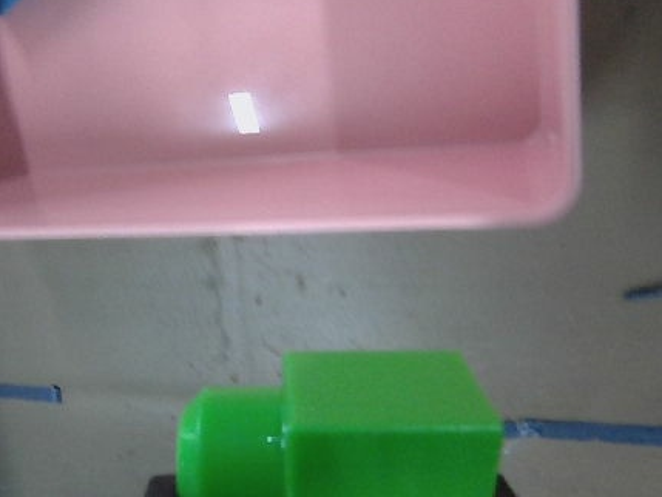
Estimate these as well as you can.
How far into the scene is the spot at pixel (614, 142), counting from the camera? Use centimetres. Return JSON.
Answer:
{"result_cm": 31.1}
Who's closer to the camera, the spot at pixel (437, 432) or the spot at pixel (611, 439)? Return JSON.
Answer:
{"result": "spot at pixel (437, 432)"}
Which is more close to camera, the spot at pixel (540, 213) or the spot at pixel (193, 417)? Return JSON.
Answer:
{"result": "spot at pixel (193, 417)"}
